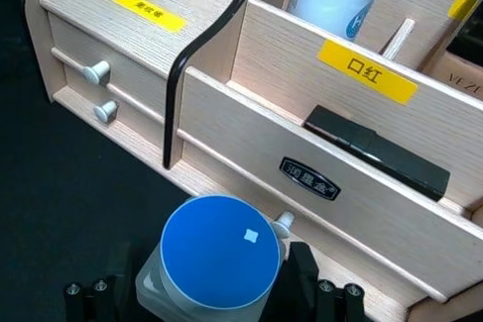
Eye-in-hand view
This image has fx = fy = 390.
What's the grasp width for the blue lid at (219, 245) in centimeters? Roughly is fine. Number only. 5
